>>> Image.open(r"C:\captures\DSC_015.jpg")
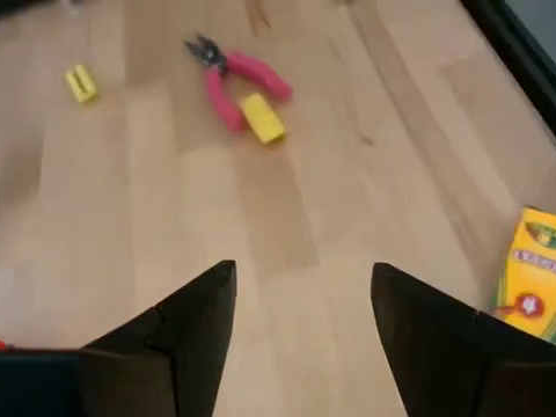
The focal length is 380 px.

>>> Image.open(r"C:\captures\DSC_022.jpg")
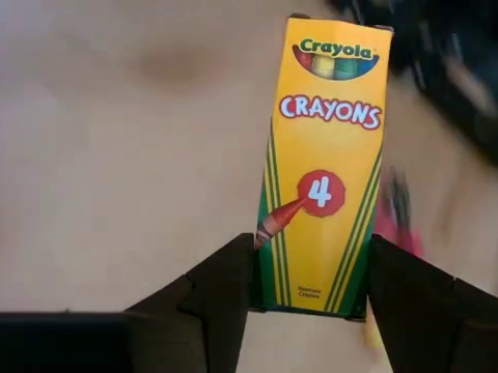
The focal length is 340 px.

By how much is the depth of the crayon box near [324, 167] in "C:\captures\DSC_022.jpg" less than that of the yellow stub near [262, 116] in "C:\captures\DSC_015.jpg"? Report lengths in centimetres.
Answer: 21.5 cm
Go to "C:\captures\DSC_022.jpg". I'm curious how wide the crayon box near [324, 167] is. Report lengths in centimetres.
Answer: 3.5 cm
